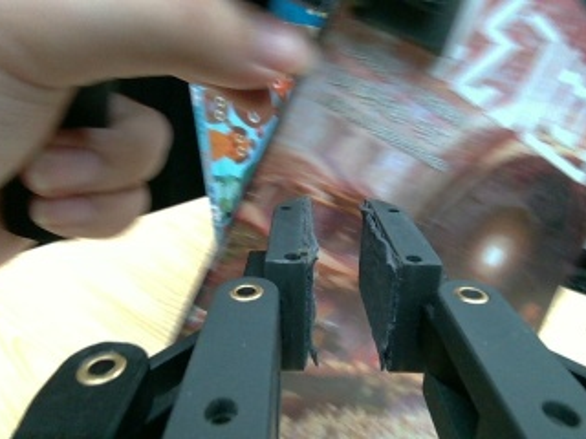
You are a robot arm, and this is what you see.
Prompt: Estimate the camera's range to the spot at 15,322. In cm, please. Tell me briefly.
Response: From the viewpoint of this photo, the spot at 15,322 is 34.2 centimeters away.

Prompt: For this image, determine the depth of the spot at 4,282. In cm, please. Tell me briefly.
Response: The estimated depth of the spot at 4,282 from the camera is 39.2 centimeters.

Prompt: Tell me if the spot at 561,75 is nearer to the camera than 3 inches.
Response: no

